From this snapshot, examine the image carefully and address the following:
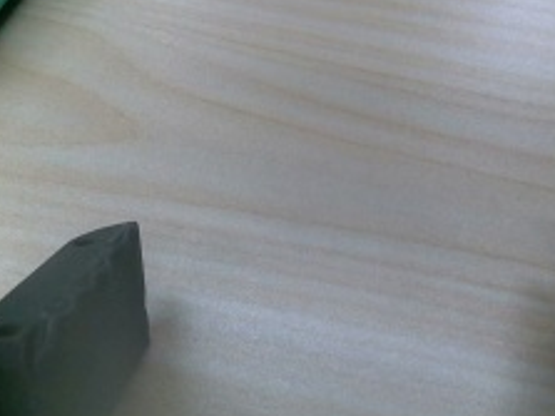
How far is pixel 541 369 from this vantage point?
0.096 metres

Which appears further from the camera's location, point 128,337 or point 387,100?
point 387,100

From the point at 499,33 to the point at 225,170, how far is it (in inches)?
3.18

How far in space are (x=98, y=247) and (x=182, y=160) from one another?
47mm

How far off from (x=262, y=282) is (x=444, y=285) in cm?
3.6

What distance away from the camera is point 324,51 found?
5.47 inches

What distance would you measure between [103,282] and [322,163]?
0.199 ft

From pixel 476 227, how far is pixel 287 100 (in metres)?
0.053

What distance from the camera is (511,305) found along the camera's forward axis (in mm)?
103

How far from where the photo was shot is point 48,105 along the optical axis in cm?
13.4

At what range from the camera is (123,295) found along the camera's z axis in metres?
0.082

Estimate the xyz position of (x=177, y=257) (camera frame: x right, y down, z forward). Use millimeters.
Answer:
(-20, 10, 112)

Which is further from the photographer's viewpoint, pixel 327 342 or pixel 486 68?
pixel 486 68

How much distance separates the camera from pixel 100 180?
122 mm

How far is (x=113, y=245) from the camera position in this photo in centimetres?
8.1

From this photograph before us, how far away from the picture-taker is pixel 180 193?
0.120 metres

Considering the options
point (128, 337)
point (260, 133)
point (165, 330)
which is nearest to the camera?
point (128, 337)

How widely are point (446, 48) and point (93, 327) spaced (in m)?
0.110

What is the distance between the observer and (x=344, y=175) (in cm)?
12.0

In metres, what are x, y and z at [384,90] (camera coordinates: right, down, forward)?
(0.026, -0.028, 0.131)

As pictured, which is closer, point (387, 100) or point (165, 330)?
point (165, 330)

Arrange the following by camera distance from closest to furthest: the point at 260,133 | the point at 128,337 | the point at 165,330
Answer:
1. the point at 128,337
2. the point at 165,330
3. the point at 260,133

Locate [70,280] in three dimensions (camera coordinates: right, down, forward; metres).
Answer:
(-0.027, 0.009, 0.072)
